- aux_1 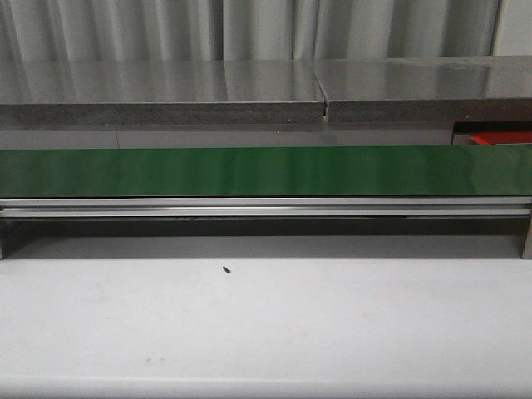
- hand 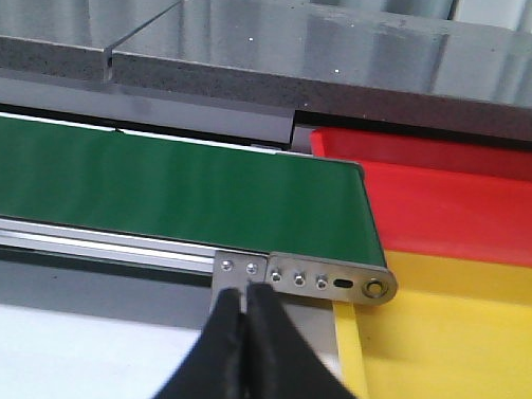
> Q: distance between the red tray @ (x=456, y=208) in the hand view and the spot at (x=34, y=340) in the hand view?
0.429 m
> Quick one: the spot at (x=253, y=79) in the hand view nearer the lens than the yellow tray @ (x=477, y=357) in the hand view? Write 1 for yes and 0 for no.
0
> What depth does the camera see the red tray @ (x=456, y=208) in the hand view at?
0.567 m
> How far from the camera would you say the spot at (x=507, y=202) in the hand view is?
0.595 m
